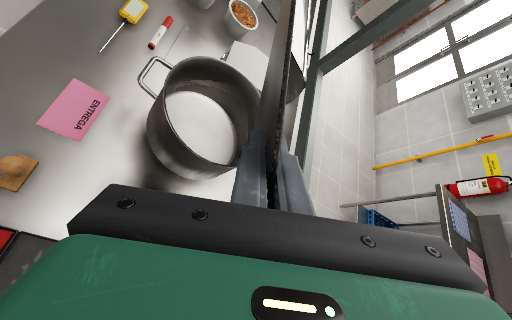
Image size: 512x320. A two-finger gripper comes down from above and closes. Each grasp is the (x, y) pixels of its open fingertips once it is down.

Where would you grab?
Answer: [[153, 28], [166, 38]]

